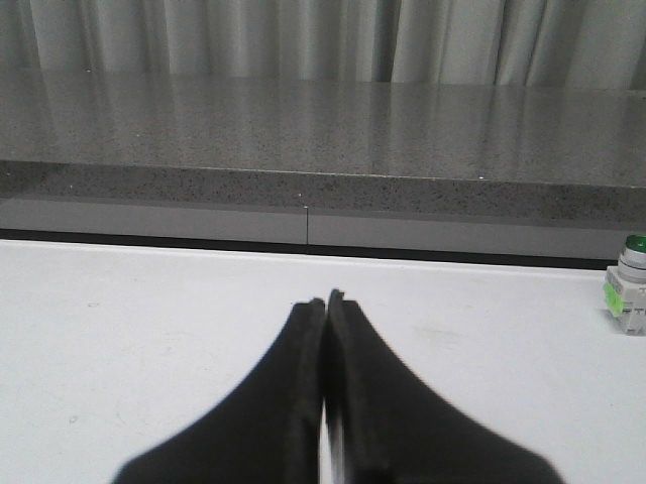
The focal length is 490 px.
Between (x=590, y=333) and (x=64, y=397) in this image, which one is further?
(x=590, y=333)

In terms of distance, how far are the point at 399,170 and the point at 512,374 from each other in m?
0.226

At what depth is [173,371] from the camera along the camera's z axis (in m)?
0.375

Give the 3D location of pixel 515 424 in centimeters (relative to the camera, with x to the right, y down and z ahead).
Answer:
(12.9, 13.7, 33.5)

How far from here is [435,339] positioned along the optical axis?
416 millimetres

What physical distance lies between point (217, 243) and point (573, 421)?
382 millimetres

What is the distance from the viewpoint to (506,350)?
405 millimetres

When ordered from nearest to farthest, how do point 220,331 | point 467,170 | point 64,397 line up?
point 64,397 < point 220,331 < point 467,170

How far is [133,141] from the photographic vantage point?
23.56 inches

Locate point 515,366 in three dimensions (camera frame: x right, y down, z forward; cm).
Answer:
(14.9, 11.4, 38.7)

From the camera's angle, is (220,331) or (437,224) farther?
(437,224)

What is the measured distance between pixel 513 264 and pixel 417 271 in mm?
110

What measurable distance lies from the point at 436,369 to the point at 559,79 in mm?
946

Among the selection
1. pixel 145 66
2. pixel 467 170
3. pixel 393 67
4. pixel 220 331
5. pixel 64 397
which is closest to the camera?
pixel 64 397

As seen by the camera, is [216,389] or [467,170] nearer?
[216,389]

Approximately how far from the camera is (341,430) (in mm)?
85

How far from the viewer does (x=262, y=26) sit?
1086 mm

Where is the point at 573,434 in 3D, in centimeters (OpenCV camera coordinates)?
(16.5, 14.1, 32.9)

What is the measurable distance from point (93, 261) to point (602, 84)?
3.558 feet

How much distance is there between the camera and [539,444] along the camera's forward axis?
321 millimetres

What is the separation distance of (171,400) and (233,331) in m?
0.085

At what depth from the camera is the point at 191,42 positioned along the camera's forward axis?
1102 millimetres

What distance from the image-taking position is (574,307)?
1.521ft
